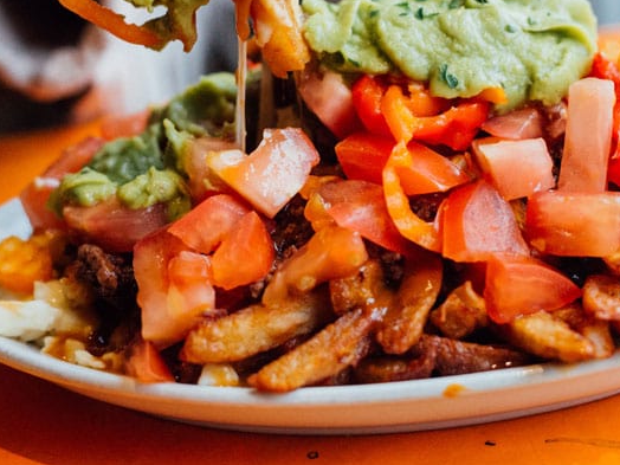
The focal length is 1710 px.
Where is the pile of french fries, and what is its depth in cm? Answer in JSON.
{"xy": [457, 321], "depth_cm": 48.2}
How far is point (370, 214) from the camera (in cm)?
50.1
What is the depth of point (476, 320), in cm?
48.2
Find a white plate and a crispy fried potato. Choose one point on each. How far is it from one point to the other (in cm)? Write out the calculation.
White plate: pixel (386, 395), depth ≈ 45.3 cm
Crispy fried potato: pixel (254, 329), depth ≈ 48.8 cm
Offset in the image plane ≈ 3.8 cm
Depth offset = 48.8 − 45.3 = 3.5 cm
Straight-line distance = √(offset in the image plane² + depth offset²) = √(3.8² + 3.5²) = 5.2 cm
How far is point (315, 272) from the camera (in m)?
0.493
